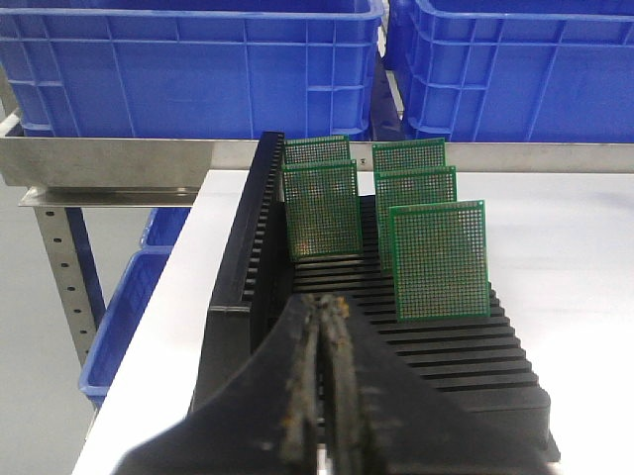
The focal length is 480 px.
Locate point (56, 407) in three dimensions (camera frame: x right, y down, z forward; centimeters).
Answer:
(-61.5, 45.2, 115.4)

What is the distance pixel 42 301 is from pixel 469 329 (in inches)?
59.43

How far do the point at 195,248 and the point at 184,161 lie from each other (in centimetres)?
18.5

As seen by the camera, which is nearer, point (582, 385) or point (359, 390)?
point (359, 390)

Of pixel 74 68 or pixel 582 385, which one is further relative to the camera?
pixel 74 68

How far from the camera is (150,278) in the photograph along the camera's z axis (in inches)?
39.53

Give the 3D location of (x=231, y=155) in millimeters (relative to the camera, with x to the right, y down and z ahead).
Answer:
(-104, -72, 584)

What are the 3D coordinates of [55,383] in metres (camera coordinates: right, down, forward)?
(-0.649, 0.416, 1.214)

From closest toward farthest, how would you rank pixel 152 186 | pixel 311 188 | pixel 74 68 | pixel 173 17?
1. pixel 311 188
2. pixel 173 17
3. pixel 74 68
4. pixel 152 186

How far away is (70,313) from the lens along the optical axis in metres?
0.864

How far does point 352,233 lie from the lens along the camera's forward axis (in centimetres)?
39.1

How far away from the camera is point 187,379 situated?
0.310 metres

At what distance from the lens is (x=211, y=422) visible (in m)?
0.063

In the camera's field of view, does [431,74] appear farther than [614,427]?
Yes

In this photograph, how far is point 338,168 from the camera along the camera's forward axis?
0.382 m

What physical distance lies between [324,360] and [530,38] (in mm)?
512

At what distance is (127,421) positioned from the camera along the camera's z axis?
0.929 ft

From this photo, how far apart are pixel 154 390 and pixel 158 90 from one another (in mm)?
355

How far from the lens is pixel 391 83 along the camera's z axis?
74.0 cm

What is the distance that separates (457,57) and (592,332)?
1.017 ft

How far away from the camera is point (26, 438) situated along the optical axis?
1.083 meters

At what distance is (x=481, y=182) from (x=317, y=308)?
49.6 cm

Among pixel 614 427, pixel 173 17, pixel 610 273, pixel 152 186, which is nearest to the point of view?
pixel 614 427
